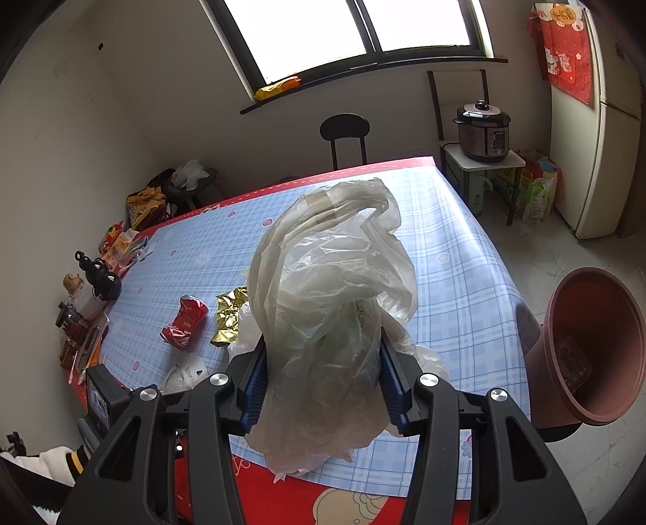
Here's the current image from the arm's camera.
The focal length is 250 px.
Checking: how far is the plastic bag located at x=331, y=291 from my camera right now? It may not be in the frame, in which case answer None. About 8.7 centimeters.
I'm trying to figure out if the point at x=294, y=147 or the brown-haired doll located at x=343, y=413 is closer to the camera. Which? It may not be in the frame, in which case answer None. None
